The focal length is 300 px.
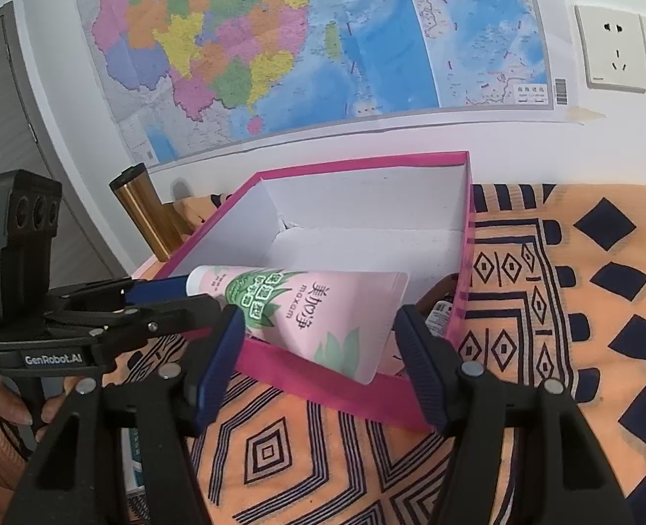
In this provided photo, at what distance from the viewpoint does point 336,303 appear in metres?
0.128

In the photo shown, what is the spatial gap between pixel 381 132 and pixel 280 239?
0.712ft

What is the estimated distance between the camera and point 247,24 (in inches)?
11.83

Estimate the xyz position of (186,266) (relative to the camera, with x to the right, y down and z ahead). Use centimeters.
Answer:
(-16.0, 0.7, 32.8)

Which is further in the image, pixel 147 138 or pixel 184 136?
pixel 147 138

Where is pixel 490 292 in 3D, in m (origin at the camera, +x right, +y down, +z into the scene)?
(0.168, 0.033, 0.271)

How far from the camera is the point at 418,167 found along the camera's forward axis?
301 mm

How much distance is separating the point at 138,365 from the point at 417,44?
52.1 centimetres

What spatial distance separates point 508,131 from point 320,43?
238mm

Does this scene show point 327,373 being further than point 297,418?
No

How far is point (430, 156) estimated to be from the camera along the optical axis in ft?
0.937

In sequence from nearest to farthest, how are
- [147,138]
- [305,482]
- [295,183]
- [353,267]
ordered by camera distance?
[305,482] → [353,267] → [295,183] → [147,138]

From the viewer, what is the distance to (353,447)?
0.206 m

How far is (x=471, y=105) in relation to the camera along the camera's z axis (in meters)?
0.262

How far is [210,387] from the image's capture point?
76 millimetres

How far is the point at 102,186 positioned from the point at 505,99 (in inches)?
51.46

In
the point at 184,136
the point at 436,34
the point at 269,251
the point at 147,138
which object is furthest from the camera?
the point at 147,138

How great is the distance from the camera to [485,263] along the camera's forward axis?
29.4cm

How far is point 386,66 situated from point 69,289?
1.212 feet

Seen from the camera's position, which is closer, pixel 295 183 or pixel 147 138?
pixel 295 183

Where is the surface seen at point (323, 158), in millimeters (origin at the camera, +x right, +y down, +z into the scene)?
(2, -145, 404)

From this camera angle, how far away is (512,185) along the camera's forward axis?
0.919 feet

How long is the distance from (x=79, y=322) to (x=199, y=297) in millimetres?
69
